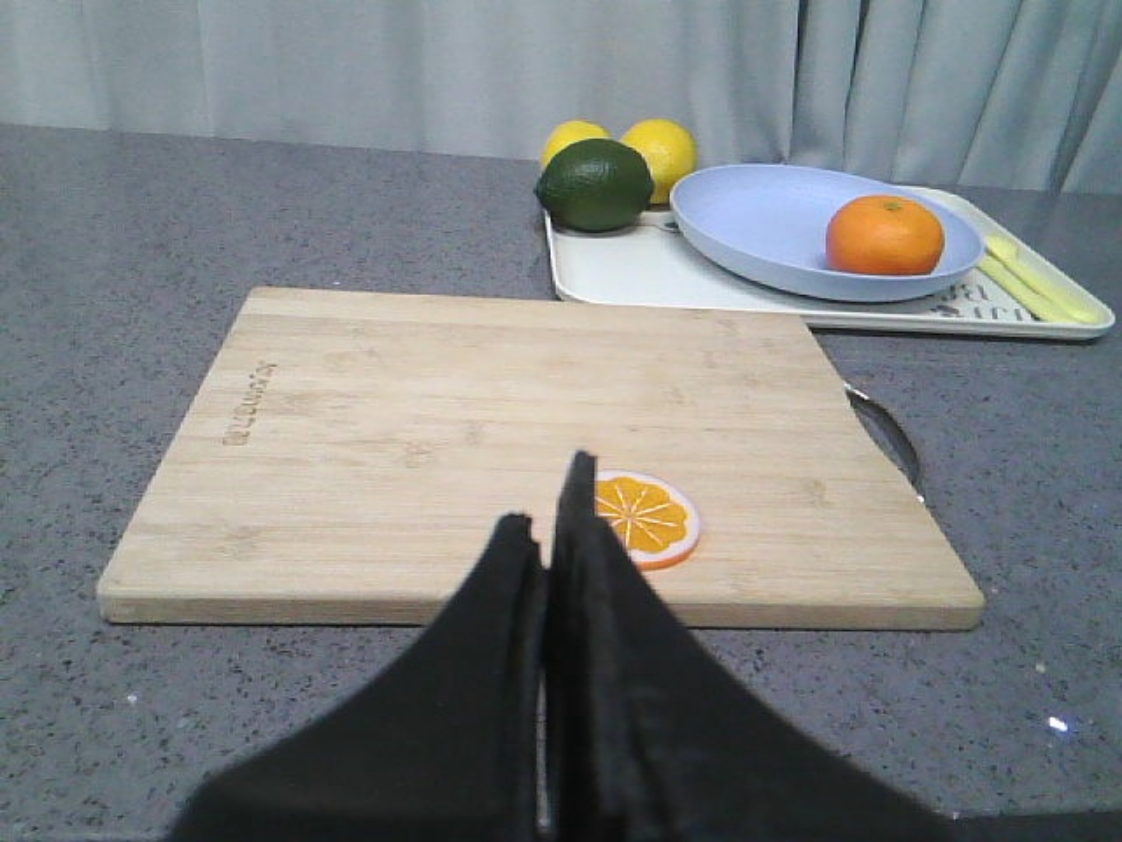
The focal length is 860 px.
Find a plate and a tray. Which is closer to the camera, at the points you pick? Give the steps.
Plate: at (758, 218), depth ≈ 71.7 cm
Tray: at (649, 267), depth ≈ 61.3 cm
Depths: 61.3 < 71.7
Closer to the camera: tray
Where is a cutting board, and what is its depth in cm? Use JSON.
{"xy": [360, 437], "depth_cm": 38.8}
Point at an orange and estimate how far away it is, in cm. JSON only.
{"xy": [882, 235], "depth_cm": 55.9}
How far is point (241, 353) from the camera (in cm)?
43.9
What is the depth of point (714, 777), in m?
0.062
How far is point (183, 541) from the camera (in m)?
0.323
